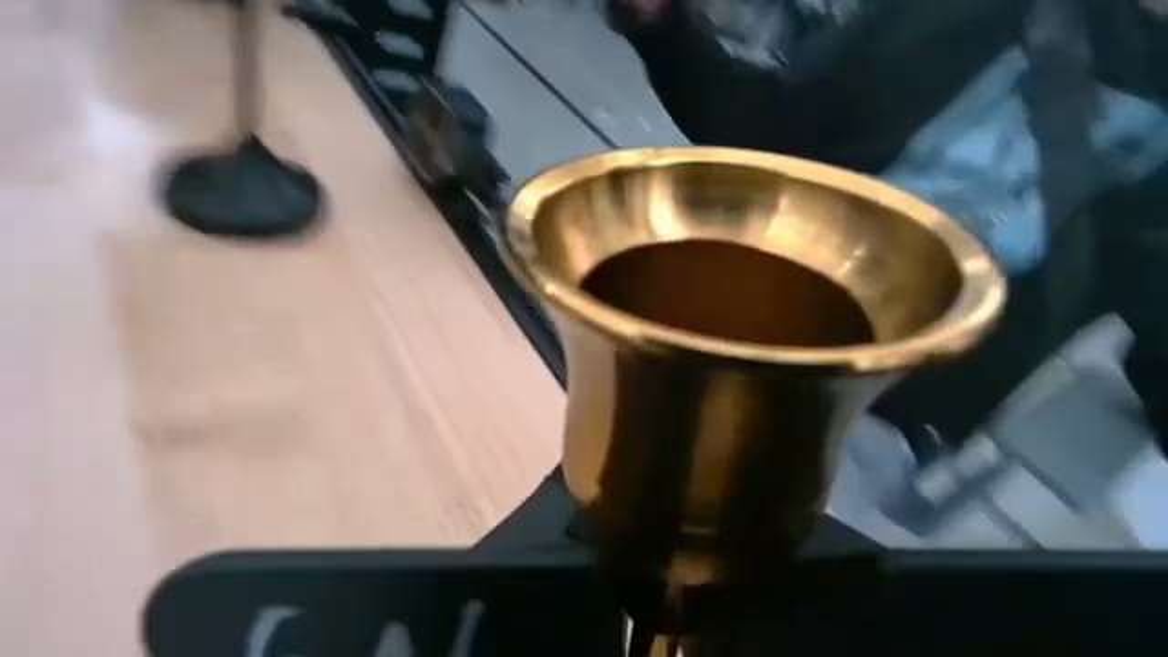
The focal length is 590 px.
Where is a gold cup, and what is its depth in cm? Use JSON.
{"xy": [752, 281], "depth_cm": 8.7}
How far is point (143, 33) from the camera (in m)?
0.363
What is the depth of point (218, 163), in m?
0.264
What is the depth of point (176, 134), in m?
0.299
